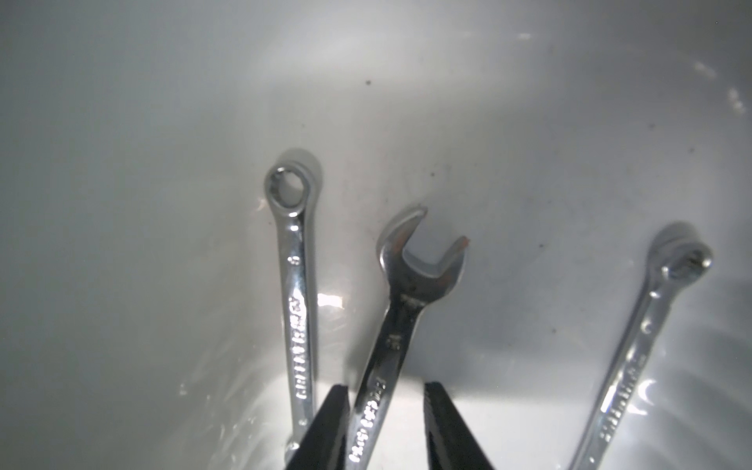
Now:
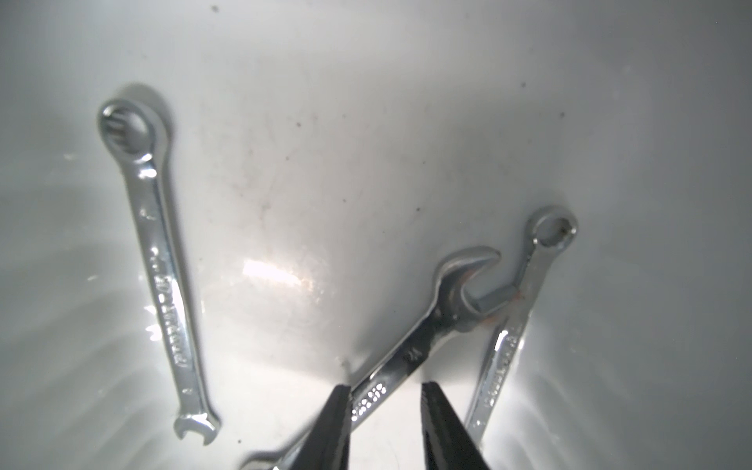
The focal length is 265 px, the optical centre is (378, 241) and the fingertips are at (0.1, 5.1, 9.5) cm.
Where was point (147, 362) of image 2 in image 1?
[271, 393]
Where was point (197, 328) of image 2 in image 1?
[317, 360]
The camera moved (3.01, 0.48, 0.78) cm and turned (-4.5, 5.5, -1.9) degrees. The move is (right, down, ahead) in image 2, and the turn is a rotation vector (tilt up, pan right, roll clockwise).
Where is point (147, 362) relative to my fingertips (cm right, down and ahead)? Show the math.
Same point in image 1: (271, 393)
Lens distortion: small
Corrected for the turn = (271, 393) rotated by (4.5, -5.5, 1.9) degrees = (241, 368)
Parallax in x = 241 - 147 = 94 px
Pixels from centre = 241 - 378 = -137 px
Depth = (focal length * move right - pixels from centre * move ahead) / parallax = (265 * 3.01 - (-137) * 0.78) / 94 = (797.65 - (-106.86)) / 94 = 904.51 / 94 = 9.6 cm
Right of the camera ≈ -8.5 cm
Down from the camera ≈ 4.1 cm
From the fingertips = (right, down, depth) - fingertips = (-8.5, 4.1, 9.6) - (0.1, 5.1, 9.5) = (-8.6, -1.0, 0.1) cm
Between the fingers? no
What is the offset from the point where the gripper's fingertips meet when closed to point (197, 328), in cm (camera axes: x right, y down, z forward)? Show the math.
Same point in image 1: (317, 360)
Lens distortion: small
Corrected for the turn = (317, 360) rotated by (4.5, -5.5, 1.9) degrees = (288, 336)
Parallax in x = 288 - 197 = 91 px
Pixels from centre = 288 - 378 = -90 px
Depth = (focal length * move right - pixels from centre * move ahead) / parallax = (265 * 3.01 - (-90) * 0.78) / 91 = (797.65 - (-70.2)) / 91 = 867.85 / 91 = 9.5 cm
Right of the camera ≈ -6.6 cm
Down from the camera ≈ 2.9 cm
From the fingertips = (right, down, depth) - fingertips = (-6.6, 2.9, 9.5) - (0.1, 5.1, 9.5) = (-6.7, -2.2, 0.0) cm
Between the fingers? no
